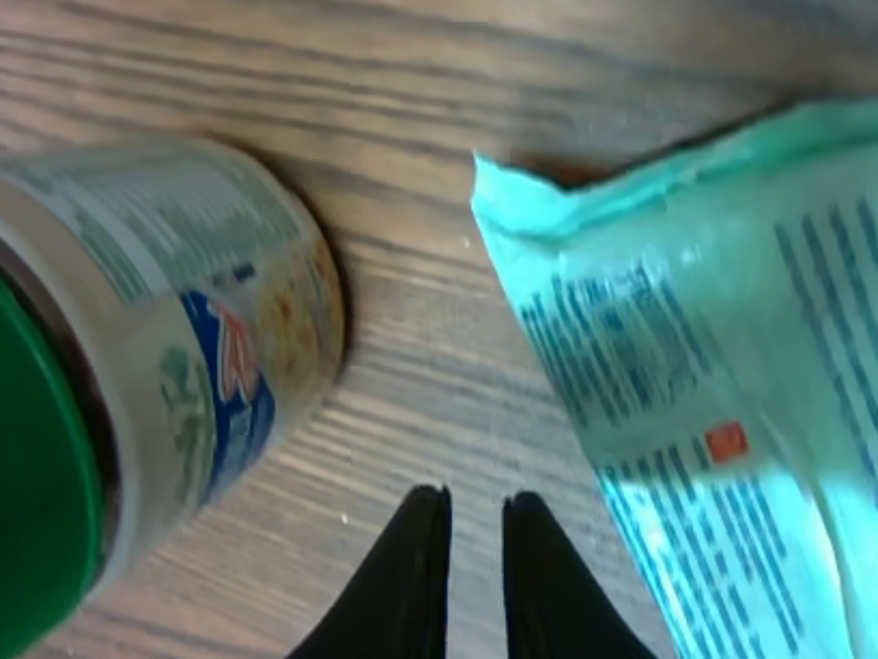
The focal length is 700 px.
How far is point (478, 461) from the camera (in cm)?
13.9
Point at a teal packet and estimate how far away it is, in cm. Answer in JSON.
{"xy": [836, 306], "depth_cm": 8.9}
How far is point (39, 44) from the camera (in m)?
0.149
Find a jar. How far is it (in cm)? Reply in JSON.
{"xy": [80, 296], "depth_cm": 8.5}
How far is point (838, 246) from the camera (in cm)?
8.7
